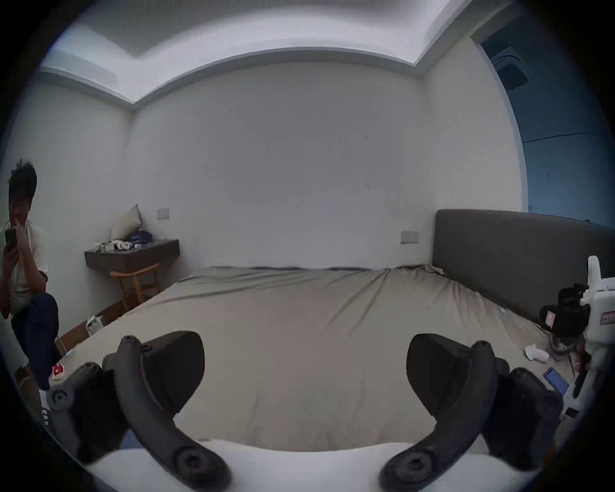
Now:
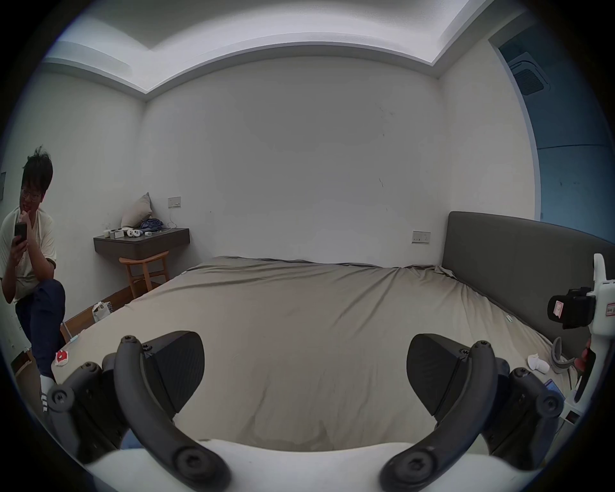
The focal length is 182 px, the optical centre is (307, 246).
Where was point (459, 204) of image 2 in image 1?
[445, 202]
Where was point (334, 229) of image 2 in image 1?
[323, 234]
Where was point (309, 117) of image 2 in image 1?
[293, 124]
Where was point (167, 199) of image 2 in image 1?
[156, 210]
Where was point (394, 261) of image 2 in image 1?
[383, 262]
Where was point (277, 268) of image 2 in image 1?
[268, 276]
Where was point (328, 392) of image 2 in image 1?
[323, 396]
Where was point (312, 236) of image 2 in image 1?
[301, 242]
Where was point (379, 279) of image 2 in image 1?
[370, 281]
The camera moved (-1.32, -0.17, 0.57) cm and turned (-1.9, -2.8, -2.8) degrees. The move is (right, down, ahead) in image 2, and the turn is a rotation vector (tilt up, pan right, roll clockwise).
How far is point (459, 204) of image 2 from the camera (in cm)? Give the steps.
Same point in image 1: (445, 202)
Lens distortion: too large to triangulate
Depth by eye ≈ 120.5 cm
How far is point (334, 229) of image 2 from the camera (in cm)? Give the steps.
Same point in image 1: (323, 234)
Lens distortion: small
Corrected for the turn = (323, 234) rotated by (1.9, 2.8, 2.8) degrees = (333, 229)
Parallax in x = 333 - 334 = -1 px, too small to triangulate
Depth by eye ≈ 134.8 cm
